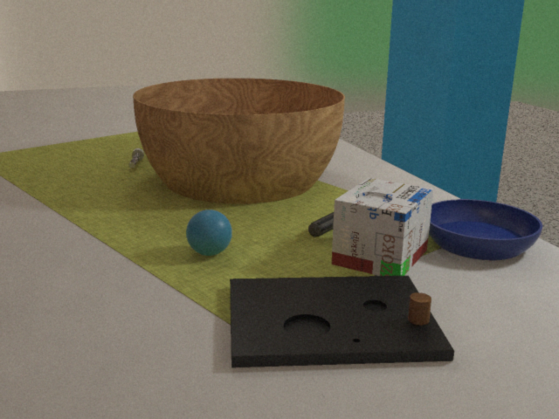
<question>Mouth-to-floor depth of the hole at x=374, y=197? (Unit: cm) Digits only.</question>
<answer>0.3</answer>
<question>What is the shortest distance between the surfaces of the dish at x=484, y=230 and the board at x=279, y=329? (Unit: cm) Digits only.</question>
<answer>6.9</answer>
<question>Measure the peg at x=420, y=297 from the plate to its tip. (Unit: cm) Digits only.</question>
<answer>1.7</answer>
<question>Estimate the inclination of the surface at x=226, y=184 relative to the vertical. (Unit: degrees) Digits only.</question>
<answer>27</answer>
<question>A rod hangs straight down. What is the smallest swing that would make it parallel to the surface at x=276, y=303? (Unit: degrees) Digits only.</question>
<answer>90</answer>
